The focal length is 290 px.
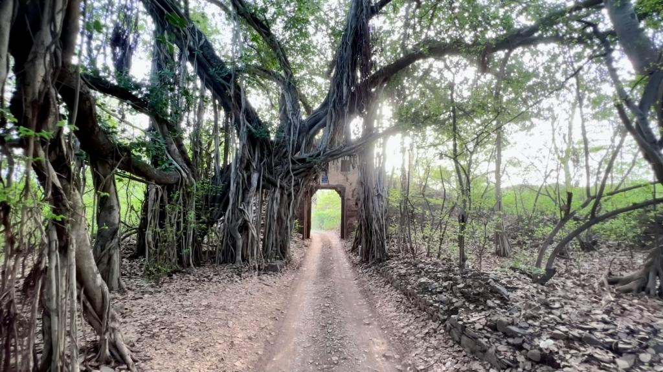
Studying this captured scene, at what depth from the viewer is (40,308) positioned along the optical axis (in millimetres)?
2953

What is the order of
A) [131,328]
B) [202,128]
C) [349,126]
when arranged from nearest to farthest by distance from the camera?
[131,328] → [202,128] → [349,126]

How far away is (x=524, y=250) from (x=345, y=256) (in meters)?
4.78

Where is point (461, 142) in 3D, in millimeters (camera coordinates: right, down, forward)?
(2089, -695, 4590)

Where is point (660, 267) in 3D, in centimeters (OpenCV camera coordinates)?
(357, 89, 311)

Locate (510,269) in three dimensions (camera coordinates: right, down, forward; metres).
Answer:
(3.05, 1.42, 4.88)

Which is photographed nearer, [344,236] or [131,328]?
[131,328]

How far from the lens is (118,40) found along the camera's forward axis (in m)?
4.41

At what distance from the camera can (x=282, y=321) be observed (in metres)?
3.81

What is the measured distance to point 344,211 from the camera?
43.0 feet

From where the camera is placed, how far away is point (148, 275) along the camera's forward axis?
15.1 ft

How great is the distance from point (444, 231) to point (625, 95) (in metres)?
3.18

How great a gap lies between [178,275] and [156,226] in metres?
0.93

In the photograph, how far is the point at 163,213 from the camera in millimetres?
5340

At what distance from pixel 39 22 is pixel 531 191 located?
8.59m

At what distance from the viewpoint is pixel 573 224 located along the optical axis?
4.33 m

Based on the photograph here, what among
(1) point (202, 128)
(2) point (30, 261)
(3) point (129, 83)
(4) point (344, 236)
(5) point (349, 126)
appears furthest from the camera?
(4) point (344, 236)

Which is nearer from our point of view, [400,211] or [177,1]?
[177,1]

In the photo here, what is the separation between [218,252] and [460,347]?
4.73 metres

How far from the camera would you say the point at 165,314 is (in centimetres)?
332

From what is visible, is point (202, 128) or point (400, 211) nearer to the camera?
point (202, 128)

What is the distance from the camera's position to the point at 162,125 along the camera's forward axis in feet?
16.0

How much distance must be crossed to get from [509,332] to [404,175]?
15.0 feet
